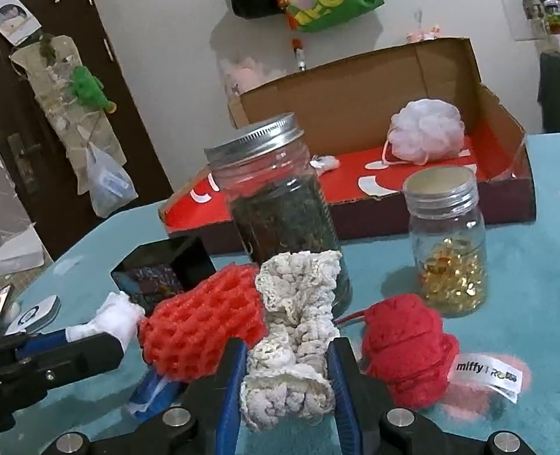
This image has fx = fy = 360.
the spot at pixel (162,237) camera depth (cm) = 49.6
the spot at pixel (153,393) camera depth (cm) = 18.9
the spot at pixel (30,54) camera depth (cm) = 114.7
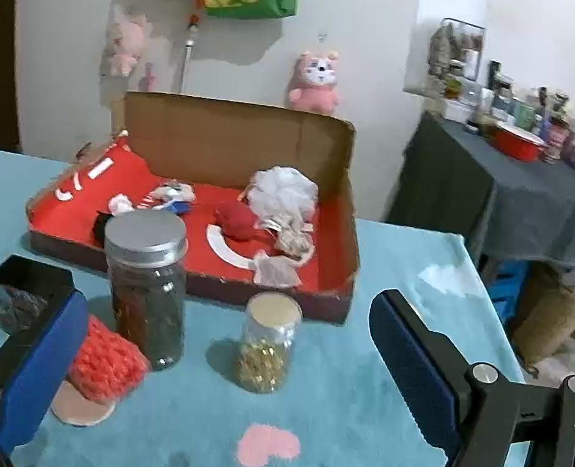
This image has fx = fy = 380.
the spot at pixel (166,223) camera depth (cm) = 25.5
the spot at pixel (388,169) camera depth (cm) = 147.7
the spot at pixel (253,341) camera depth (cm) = 26.7
